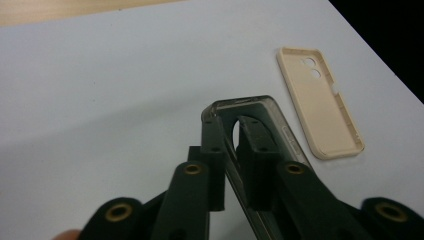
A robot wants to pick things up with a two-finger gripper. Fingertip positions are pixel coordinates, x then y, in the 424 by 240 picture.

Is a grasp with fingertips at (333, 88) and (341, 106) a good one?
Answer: No

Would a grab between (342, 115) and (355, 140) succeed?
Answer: No

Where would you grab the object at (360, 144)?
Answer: [[329, 97], [345, 97]]

